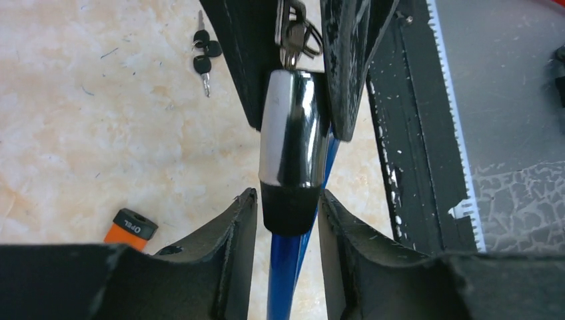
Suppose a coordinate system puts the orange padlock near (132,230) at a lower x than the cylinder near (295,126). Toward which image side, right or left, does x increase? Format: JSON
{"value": "right"}
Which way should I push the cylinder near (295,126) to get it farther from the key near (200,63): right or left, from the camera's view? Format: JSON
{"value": "right"}
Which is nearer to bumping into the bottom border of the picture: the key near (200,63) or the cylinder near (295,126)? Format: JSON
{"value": "the cylinder"}
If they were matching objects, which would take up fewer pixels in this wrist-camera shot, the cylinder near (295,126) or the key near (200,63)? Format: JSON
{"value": "the key"}
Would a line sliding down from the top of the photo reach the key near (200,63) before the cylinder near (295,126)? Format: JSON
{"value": "yes"}
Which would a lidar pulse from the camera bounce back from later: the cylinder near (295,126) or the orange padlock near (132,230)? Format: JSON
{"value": "the orange padlock"}
